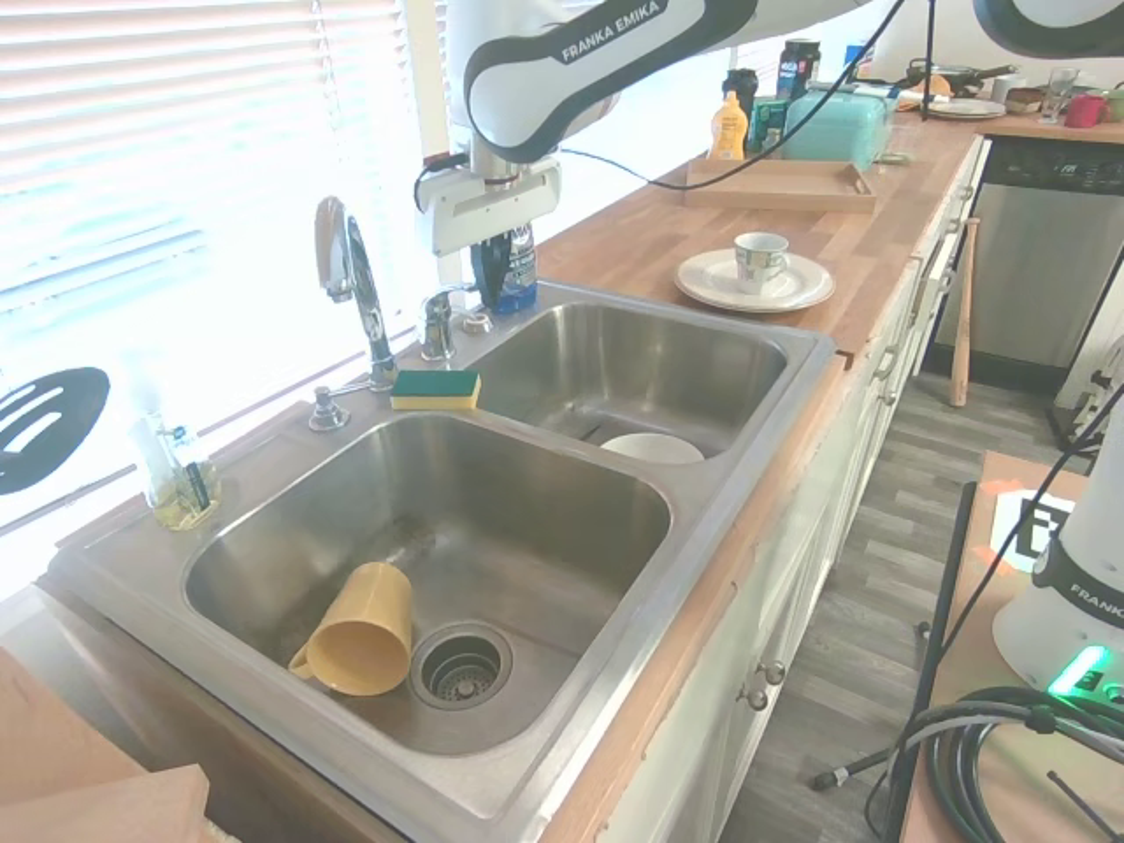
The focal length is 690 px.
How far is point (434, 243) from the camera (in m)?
0.728
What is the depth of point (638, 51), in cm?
52.5
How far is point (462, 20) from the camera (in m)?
0.640
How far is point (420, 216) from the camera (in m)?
0.720
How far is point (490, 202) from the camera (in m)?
0.761
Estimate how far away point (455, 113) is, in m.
0.699
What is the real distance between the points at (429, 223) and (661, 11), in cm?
31.2
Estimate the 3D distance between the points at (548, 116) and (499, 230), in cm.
23.6
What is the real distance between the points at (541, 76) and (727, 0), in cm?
15.0
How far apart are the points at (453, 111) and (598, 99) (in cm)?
20.8
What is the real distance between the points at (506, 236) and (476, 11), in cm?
24.1
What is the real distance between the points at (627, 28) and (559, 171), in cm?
29.7
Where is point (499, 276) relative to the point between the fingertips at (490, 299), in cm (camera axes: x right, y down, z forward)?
1.3, -2.3, -2.4
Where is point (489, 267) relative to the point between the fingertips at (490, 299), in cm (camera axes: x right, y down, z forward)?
0.3, -2.9, -4.5
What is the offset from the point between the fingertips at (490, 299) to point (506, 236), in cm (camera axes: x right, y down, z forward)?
2.4, -6.6, -4.9
